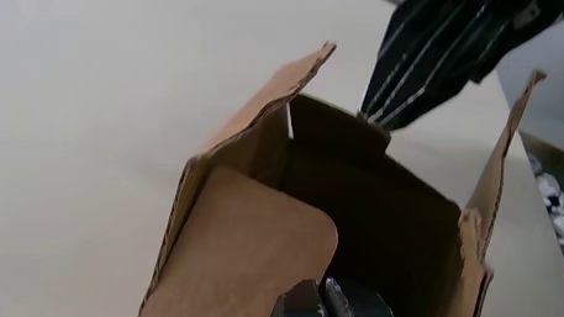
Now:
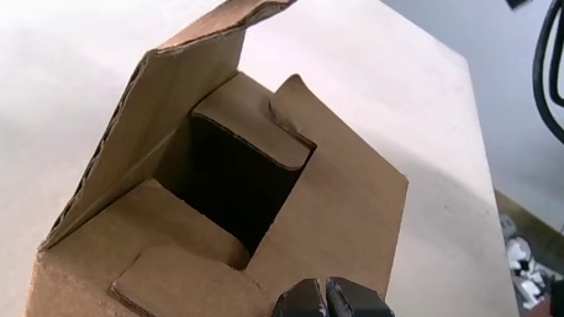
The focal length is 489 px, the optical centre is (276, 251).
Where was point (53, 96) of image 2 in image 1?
[122, 162]
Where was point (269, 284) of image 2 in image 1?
out of view
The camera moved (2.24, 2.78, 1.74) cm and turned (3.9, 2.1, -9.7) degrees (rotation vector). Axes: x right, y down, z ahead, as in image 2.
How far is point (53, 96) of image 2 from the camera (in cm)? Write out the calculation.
Same point in image 1: (122, 162)
Lens distortion: small
With the camera's turn undone = (122, 162) rotated by (-3.9, -2.1, 9.7) degrees = (119, 169)
Shift in y = 169 - 96 = 73 px
Pixels from centre = 169 - 251 = -82 px
Depth = (focal length * move down - pixels from centre * move ahead) / shift = (489 * 2.78 - (-82) * 1.74) / 73 = (1359.42 - (-142.68)) / 73 = 1502.1 / 73 = 20.6 cm
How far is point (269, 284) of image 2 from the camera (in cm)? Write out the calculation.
Same point in image 1: out of view, so can't triangulate
Depth: about 10.8 cm
